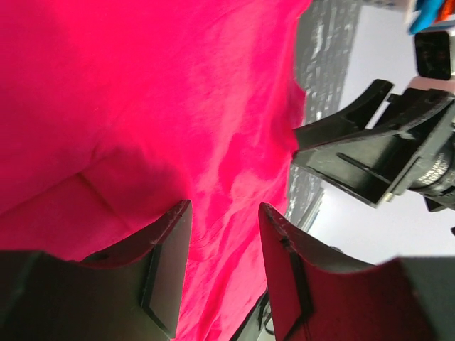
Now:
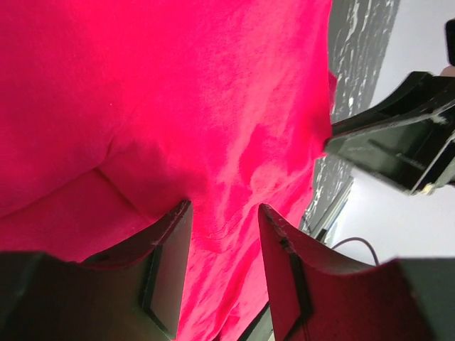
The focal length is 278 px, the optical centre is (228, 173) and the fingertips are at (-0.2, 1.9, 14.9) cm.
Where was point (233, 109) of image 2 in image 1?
[212, 119]
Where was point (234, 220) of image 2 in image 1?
[216, 228]
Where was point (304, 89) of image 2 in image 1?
[277, 101]
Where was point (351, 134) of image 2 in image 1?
[320, 147]
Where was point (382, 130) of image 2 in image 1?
[350, 144]
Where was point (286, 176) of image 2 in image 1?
[262, 185]
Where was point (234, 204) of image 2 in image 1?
[214, 213]
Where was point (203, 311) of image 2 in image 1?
[184, 325]
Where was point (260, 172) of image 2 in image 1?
[240, 181]
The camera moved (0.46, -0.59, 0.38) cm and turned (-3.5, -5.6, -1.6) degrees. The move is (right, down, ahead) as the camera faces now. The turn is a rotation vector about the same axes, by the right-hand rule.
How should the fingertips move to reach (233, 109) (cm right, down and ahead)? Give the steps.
Match in image 1: (212, 119)
Lens distortion: small
Without the rotation = (212, 119) rotated by (3.5, 5.6, 1.6) degrees = (241, 101)
Disparity in x = 241 - 233 = 8 px, too small to triangulate
Depth by eye: about 16.3 cm
Right of the camera = (x - centre x) * depth / focal length = (233 - 228) * 16.3 / 278 = 0.3 cm
Down from the camera = (y - centre y) * depth / focal length = (109 - 173) * 16.3 / 278 = -3.8 cm
Offset = (right, down, depth) - fingertips = (0.3, -3.8, 16.3) - (-0.2, 1.9, 14.9) = (0.5, -5.7, 1.4) cm
Is that point where the fingertips would close? no
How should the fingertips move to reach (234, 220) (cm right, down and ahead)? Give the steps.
Match in image 1: (216, 228)
Lens distortion: small
Without the rotation = (216, 228) rotated by (3.5, 5.6, 1.6) degrees = (242, 211)
Disparity in y = 211 - 220 = -9 px, too small to triangulate
Depth by eye: about 18.7 cm
Right of the camera = (x - centre x) * depth / focal length = (234 - 228) * 18.7 / 278 = 0.4 cm
Down from the camera = (y - centre y) * depth / focal length = (220 - 173) * 18.7 / 278 = 3.2 cm
Offset = (right, down, depth) - fingertips = (0.4, 3.2, 18.7) - (-0.2, 1.9, 14.9) = (0.6, 1.3, 3.8) cm
Is that point where the fingertips would close? no
